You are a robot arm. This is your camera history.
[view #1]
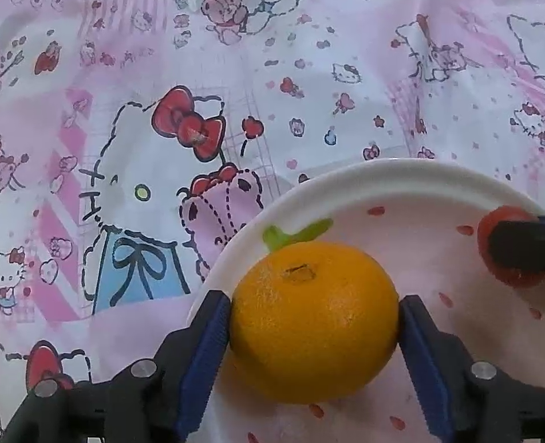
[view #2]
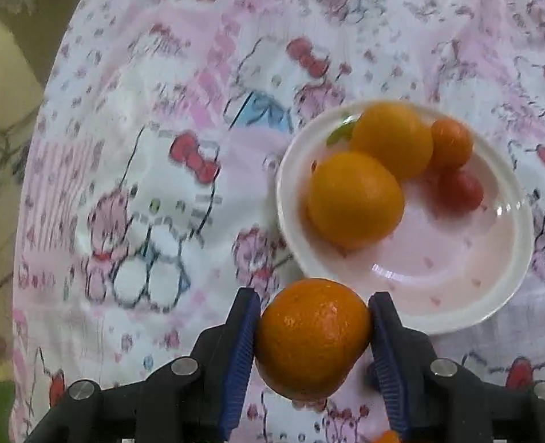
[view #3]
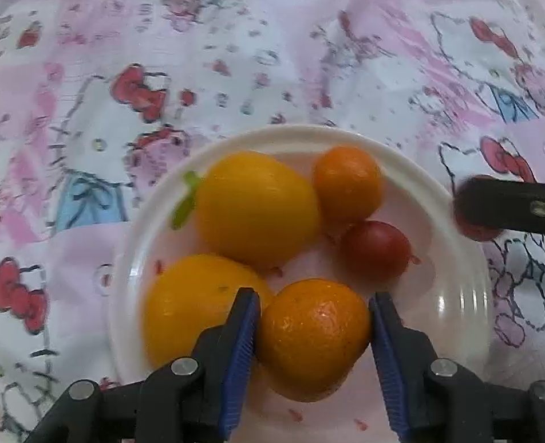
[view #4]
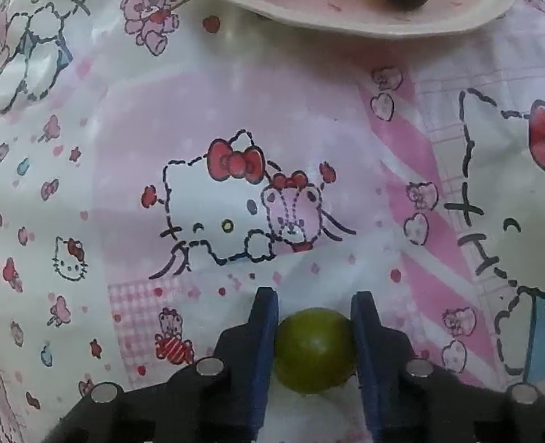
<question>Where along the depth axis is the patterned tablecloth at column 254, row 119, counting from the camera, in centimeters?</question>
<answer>14.1</answer>
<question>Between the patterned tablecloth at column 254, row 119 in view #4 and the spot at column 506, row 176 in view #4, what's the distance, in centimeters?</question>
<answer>11.5</answer>
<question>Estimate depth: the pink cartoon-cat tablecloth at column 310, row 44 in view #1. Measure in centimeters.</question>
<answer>19.9</answer>
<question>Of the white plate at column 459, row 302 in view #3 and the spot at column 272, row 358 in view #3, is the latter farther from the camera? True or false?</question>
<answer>False.</answer>
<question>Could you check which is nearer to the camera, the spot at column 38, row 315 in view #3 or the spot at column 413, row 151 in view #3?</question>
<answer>spot at column 38, row 315 in view #3</answer>
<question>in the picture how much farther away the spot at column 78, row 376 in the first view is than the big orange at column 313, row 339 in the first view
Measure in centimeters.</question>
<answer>3.9</answer>
